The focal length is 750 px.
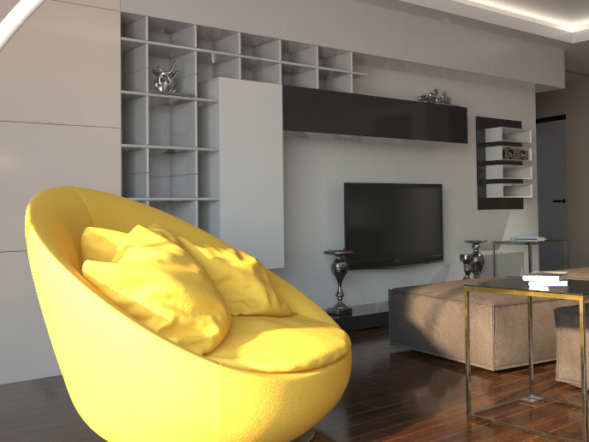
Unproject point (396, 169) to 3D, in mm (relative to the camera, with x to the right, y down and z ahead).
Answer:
(879, -447, 6472)

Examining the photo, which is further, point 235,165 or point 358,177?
point 358,177

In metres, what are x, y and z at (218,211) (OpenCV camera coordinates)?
(-0.48, -0.07, 5.09)

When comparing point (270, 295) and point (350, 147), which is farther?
point (350, 147)

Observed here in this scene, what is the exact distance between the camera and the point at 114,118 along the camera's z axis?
184 inches

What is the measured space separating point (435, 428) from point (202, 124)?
2922 millimetres

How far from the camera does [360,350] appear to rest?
4811 millimetres

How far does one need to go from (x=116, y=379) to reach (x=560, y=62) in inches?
241

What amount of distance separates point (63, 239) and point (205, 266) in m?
0.65

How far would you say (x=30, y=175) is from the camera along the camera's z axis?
443 cm

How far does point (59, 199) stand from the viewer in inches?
121

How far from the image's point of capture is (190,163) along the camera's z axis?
16.5ft

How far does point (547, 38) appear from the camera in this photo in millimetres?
6804

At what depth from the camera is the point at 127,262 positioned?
270 centimetres

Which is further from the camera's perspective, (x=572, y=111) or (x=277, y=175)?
(x=572, y=111)

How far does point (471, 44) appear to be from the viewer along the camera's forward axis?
6.47m

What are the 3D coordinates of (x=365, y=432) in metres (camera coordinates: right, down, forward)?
(0.28, 0.84, 3.06)

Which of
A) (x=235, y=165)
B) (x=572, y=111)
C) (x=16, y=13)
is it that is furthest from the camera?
(x=572, y=111)

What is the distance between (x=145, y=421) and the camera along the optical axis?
246 centimetres

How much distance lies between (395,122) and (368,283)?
1.36m

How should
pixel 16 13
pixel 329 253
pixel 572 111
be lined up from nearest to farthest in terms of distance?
pixel 16 13, pixel 329 253, pixel 572 111

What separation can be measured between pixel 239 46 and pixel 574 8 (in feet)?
10.5

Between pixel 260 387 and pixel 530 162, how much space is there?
5.79 metres
